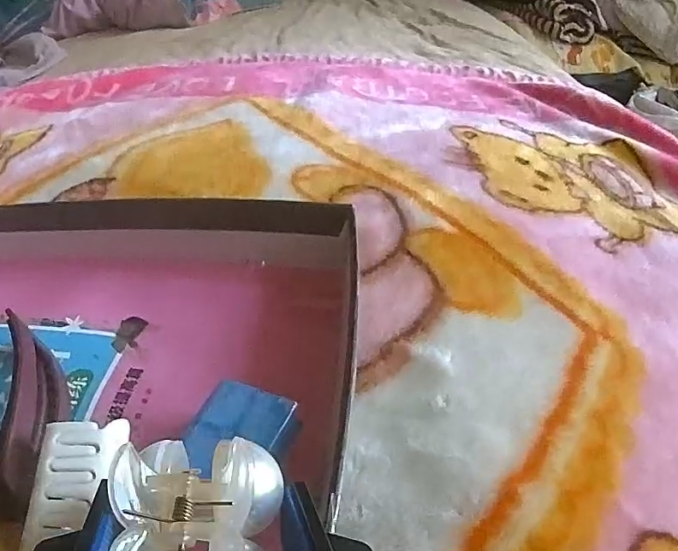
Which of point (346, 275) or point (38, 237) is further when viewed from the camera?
point (38, 237)

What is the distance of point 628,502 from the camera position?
17.0 cm

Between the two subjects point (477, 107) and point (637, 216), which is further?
point (477, 107)

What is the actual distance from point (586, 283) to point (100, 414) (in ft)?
0.861

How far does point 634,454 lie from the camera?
18.8cm

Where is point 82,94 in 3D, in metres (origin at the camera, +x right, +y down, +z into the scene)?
(-0.285, -0.226, 0.544)

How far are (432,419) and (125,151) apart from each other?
33.1 centimetres

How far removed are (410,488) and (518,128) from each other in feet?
1.340

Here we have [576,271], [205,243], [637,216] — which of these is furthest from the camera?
[637,216]

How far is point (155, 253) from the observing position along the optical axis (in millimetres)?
273

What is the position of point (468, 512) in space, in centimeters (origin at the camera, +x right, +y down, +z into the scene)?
(4.9, 7.8, 16.7)

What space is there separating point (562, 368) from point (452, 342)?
5.5 centimetres

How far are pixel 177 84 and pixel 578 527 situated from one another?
1.868 feet

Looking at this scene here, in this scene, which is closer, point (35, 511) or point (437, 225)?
point (35, 511)

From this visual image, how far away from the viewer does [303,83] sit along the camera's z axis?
0.550 meters

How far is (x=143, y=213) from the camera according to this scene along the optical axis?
0.266 m

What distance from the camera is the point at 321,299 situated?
0.255 meters

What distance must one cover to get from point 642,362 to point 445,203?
6.34 inches

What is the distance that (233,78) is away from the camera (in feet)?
1.869

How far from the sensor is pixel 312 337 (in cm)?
23.3

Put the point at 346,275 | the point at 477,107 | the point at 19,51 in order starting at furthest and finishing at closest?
the point at 19,51
the point at 477,107
the point at 346,275

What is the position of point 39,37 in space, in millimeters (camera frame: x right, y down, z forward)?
(-550, -509, 854)

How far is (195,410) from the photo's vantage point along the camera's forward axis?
195mm
